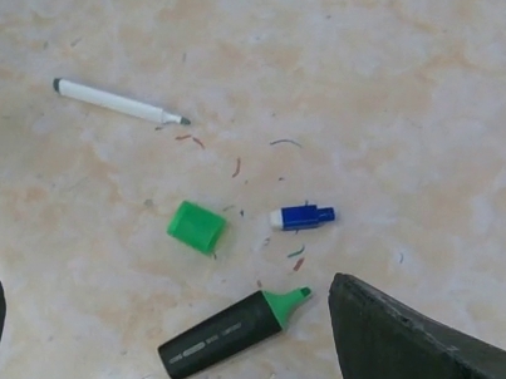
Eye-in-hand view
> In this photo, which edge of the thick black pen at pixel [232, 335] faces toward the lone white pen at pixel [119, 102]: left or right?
left
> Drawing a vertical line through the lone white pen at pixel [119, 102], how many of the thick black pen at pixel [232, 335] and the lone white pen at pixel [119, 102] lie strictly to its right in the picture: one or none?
one
